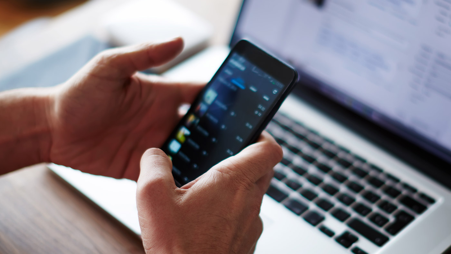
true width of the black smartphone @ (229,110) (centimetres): 6.0
